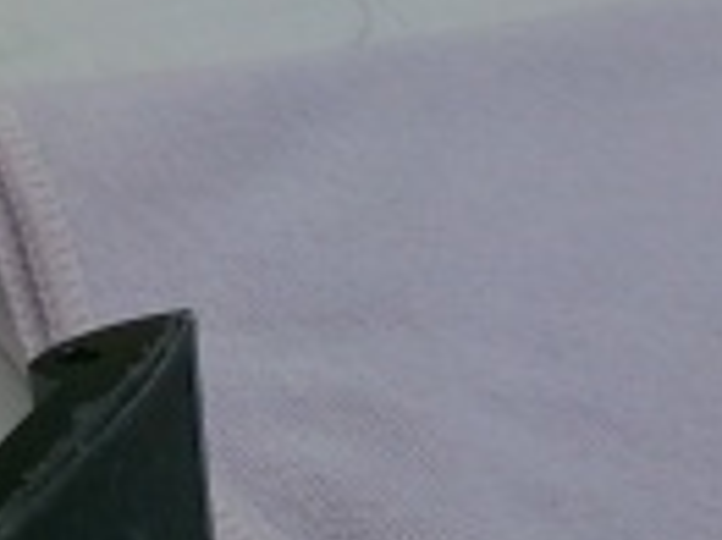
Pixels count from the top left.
What is the Euclidean distance between pixel 443,135 and pixel 476,355, in cm? Roughly is fine. Say it as you would aloud.
Answer: Six centimetres.
Can you estimate how far pixel 531,190 is from pixel 498,157, in cm? Roughly is fine. Say it as you would aloud.
Answer: One centimetre.
distance pixel 24,135 and pixel 190,129
I need it in cm. Roughly is fine. Say it as you would aloud.
Answer: Three centimetres.
Compare pixel 228,267 with pixel 443,135: which one is closer to the camera?
Answer: Pixel 228,267.
Pixel 498,157: less than 10 centimetres from camera? Answer yes or no.
Answer: No.
From this vantage point, how far off is pixel 24,135, in cm? Roughly is fine. Say it as you would aloud.
Answer: Nineteen centimetres.
So which is further, pixel 476,355 or pixel 531,190?
Answer: Pixel 531,190.
